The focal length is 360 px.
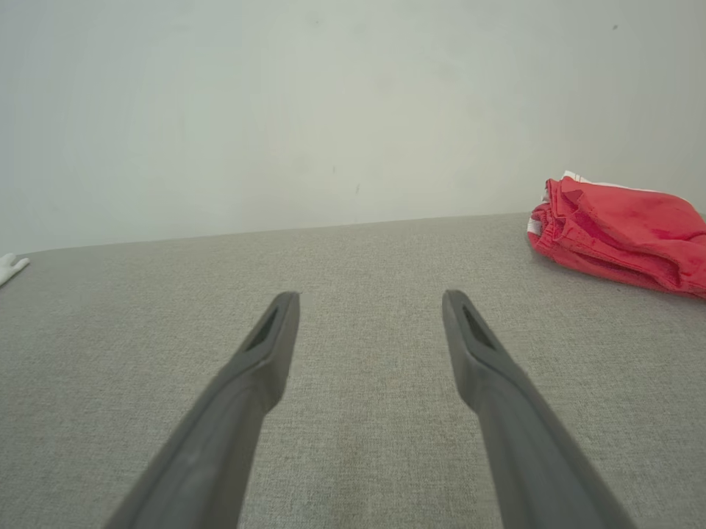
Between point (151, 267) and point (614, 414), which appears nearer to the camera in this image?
point (614, 414)

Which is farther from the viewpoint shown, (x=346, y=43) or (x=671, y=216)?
(x=346, y=43)

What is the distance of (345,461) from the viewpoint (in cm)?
18.5

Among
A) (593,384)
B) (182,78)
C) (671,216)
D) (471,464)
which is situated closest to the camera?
(471,464)

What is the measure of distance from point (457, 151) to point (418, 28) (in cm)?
17.7

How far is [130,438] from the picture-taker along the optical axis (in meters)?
0.217

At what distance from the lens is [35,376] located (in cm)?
26.9

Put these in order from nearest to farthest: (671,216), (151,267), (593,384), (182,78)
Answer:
(593,384) < (671,216) < (151,267) < (182,78)

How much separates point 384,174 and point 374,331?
0.372m

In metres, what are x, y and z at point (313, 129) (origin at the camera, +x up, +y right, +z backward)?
(0.206, -0.059, -0.557)

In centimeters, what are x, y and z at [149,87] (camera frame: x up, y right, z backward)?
(26.7, -30.6, -56.1)

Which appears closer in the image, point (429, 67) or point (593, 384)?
point (593, 384)

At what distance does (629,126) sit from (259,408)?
630mm

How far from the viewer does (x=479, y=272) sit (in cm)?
30.4

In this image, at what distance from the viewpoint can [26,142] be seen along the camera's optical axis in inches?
24.65

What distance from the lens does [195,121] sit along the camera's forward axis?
0.575 meters

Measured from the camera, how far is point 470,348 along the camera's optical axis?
83 millimetres

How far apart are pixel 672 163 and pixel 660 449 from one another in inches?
21.03

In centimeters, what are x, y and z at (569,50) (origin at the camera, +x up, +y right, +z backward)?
(28.9, 29.1, -45.5)

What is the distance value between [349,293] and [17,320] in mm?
305

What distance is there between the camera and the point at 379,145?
0.555 meters

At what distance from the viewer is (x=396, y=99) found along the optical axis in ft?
1.709

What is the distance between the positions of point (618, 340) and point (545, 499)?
21.9 centimetres
